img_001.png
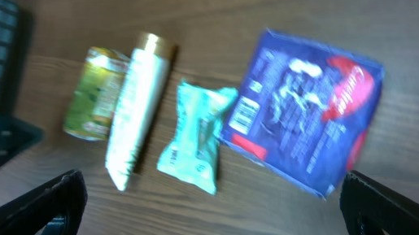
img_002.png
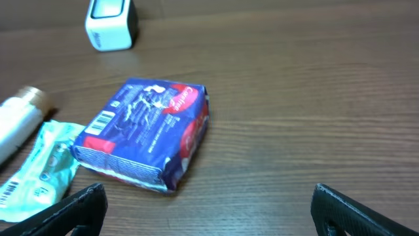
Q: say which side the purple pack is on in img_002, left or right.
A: Left
